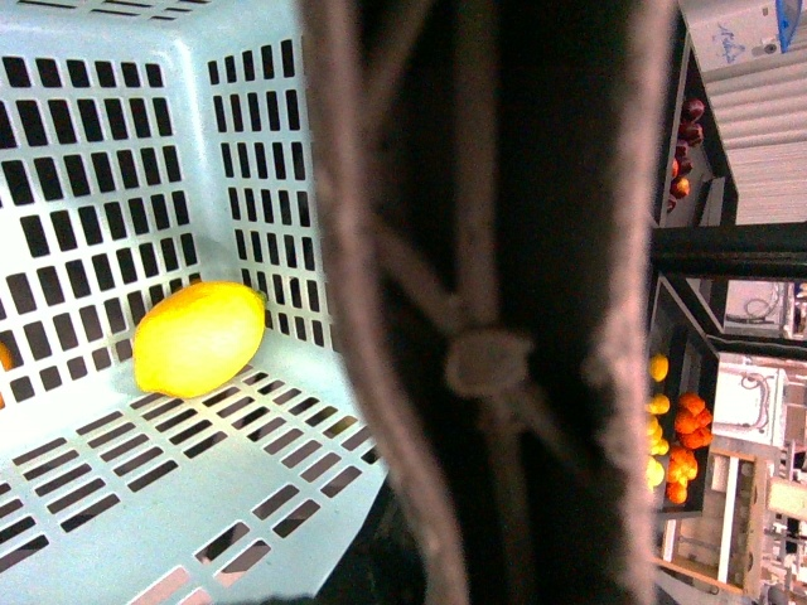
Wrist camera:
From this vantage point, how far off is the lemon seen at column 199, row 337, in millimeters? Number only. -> 292
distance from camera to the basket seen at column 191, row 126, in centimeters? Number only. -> 29.4
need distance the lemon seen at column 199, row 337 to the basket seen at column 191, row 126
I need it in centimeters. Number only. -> 12.4
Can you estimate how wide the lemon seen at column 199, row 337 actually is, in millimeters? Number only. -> 74
